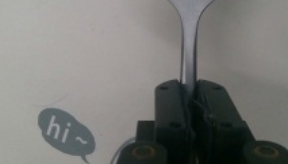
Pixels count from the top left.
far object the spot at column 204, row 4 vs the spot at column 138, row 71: The spot at column 138, row 71
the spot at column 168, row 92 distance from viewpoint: 9.1 cm
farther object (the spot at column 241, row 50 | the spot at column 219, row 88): The spot at column 241, row 50
